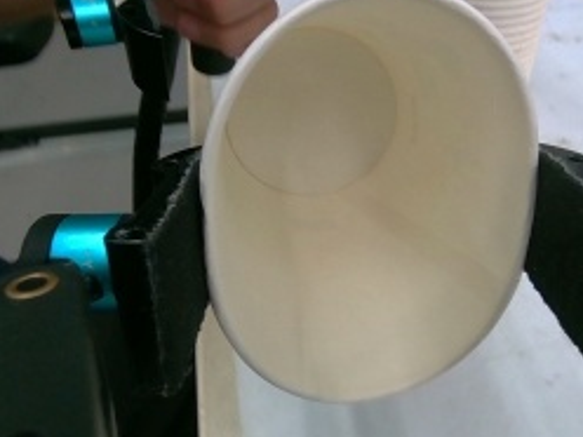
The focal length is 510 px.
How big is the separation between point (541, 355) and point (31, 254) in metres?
0.19

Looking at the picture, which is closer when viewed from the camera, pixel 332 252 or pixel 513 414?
pixel 332 252

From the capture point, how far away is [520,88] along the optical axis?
3.51 inches

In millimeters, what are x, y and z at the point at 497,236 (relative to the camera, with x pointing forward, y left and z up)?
(101, -42, -4)

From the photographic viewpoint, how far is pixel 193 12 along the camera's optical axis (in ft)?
0.75

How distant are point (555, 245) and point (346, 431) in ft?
0.42

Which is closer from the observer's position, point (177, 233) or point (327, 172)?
point (177, 233)

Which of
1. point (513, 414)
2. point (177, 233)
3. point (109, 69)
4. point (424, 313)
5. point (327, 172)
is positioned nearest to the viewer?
point (177, 233)

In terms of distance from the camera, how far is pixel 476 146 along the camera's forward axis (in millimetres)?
106

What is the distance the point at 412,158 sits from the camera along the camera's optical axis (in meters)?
0.13

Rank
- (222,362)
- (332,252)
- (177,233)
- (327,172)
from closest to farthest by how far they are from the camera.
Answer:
(177,233), (332,252), (327,172), (222,362)

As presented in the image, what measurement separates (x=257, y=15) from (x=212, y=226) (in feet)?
0.57

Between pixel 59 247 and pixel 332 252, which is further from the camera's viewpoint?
pixel 332 252

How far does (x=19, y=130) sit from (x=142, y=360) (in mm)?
1708

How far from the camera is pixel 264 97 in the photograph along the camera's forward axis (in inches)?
5.63

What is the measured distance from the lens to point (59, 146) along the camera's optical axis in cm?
153.9

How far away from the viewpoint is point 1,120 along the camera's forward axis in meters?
1.65

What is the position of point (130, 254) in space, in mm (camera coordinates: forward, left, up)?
(72, 22, -5)

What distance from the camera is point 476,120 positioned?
104 mm

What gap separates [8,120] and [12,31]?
4.706 ft

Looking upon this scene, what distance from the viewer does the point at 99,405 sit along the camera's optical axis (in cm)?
5.4

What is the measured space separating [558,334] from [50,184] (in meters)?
1.43

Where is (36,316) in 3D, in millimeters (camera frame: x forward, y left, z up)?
(65, 31, -12)
